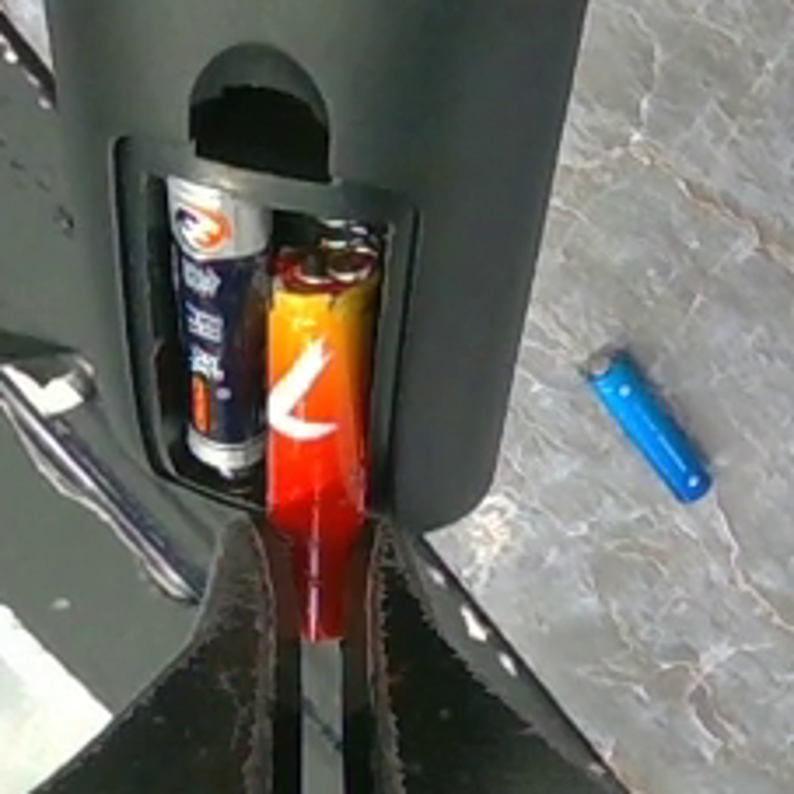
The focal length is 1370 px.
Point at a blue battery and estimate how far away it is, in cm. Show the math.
Pixel: (617, 383)
Endpoints: (596, 354), (700, 495)
Span in pixels = √((700 - 596)² + (495 - 354)²) = 175 px
Real span ≈ 4.3 cm
Distance = focal length × real span / span in pixels = 1370 × 4.3 / 175 = 33.7 cm
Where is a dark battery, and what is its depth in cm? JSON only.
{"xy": [222, 232], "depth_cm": 12.2}
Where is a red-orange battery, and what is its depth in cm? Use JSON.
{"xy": [323, 285], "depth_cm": 12.5}
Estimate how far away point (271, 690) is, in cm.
10.3
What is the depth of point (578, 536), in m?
0.354
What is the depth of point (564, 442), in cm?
34.0
